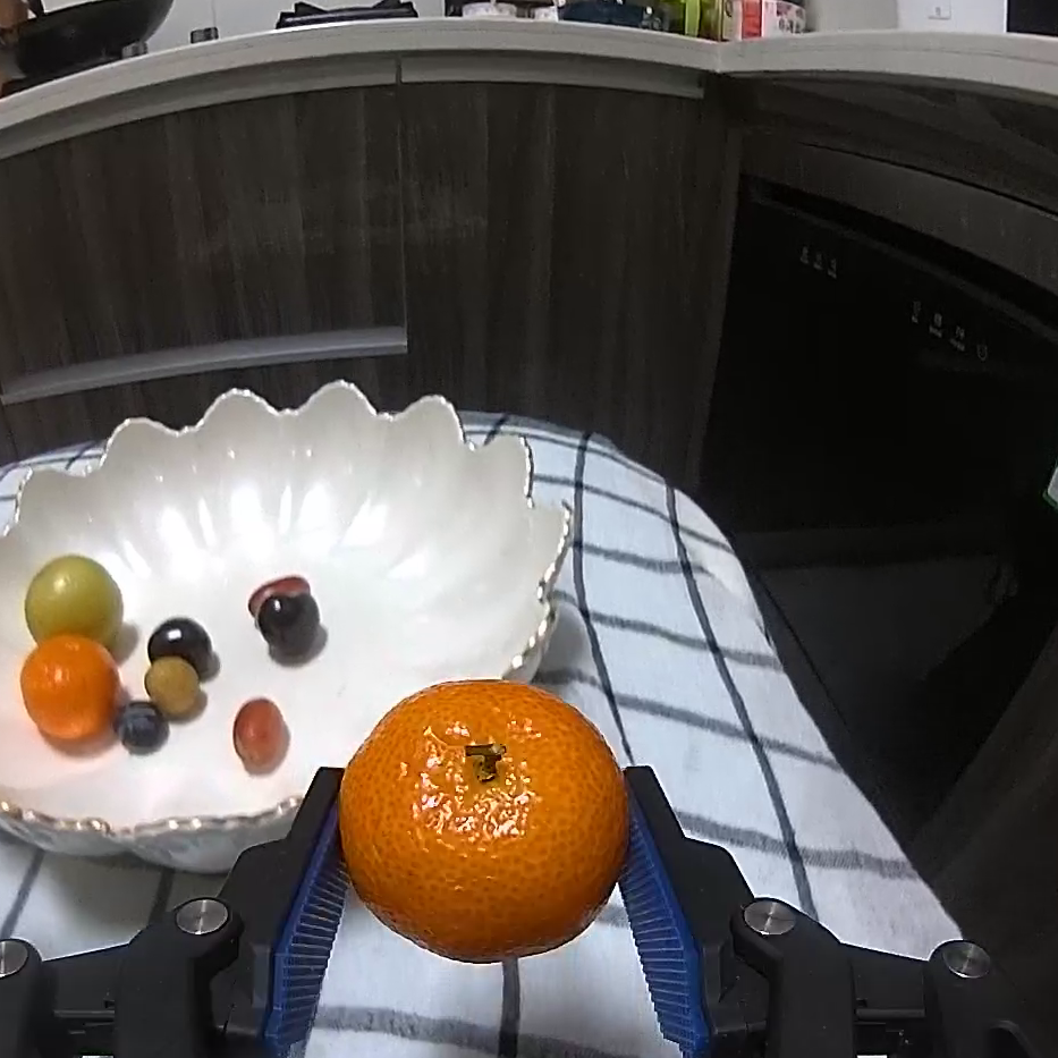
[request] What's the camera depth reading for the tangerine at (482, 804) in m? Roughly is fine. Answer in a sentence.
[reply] From the look of it, the tangerine at (482, 804) is 0.09 m from the camera.
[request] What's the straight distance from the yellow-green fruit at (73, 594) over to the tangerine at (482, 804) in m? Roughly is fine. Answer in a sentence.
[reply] The tangerine at (482, 804) lies at a distance from the yellow-green fruit at (73, 594) of about 0.25 m.
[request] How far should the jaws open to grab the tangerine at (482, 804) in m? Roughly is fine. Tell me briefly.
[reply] In reality, the tangerine at (482, 804) is 0.04 m wide.
